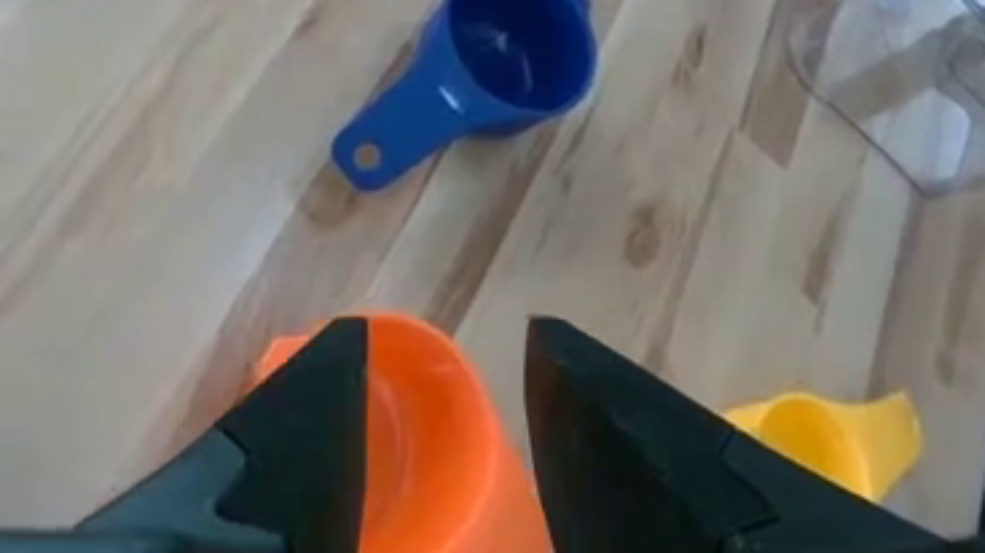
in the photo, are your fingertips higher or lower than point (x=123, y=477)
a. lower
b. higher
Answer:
b. higher
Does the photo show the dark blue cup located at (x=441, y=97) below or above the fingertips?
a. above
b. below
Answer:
a. above
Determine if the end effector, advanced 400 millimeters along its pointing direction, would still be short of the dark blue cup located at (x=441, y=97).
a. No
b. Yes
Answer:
a. No
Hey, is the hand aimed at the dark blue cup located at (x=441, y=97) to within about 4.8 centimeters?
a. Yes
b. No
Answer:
a. Yes
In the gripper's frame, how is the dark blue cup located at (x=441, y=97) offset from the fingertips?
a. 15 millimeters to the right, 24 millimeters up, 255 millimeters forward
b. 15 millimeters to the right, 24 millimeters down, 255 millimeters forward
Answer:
b. 15 millimeters to the right, 24 millimeters down, 255 millimeters forward
